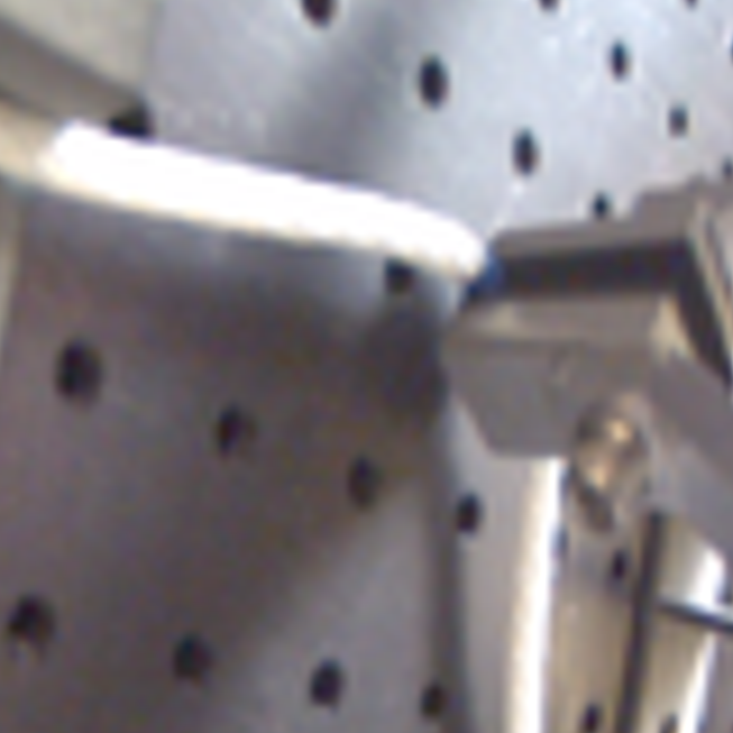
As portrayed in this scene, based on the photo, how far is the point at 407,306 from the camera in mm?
151

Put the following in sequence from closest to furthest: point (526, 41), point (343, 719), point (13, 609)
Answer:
1. point (13, 609)
2. point (343, 719)
3. point (526, 41)

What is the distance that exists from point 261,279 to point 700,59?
0.13 metres

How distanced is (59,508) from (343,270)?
5.0 centimetres

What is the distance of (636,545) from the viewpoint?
0.656 ft

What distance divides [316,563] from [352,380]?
21mm

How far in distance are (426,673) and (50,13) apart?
10.6 centimetres

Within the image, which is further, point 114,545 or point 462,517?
point 462,517

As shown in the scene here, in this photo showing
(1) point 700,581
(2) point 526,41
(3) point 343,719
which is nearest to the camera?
(3) point 343,719

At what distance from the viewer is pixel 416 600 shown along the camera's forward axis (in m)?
0.16

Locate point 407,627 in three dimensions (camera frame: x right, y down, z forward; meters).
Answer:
(0.007, 0.032, 0.155)

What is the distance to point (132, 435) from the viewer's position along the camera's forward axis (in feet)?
0.40

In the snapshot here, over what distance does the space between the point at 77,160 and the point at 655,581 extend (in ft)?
0.47

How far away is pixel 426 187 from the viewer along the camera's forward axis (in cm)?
15.3

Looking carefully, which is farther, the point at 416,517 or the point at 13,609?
the point at 416,517

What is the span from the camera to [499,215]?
0.17m

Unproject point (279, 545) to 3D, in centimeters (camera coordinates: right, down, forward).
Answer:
(-1.2, 1.9, 13.7)

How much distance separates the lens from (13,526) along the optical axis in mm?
110

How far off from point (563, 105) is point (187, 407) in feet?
0.29

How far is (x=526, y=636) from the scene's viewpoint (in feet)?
0.54

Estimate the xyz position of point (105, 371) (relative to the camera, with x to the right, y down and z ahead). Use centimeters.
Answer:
(-3.3, 0.0, 11.8)

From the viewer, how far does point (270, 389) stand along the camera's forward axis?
0.442 feet

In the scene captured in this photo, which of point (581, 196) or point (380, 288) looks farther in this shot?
point (581, 196)
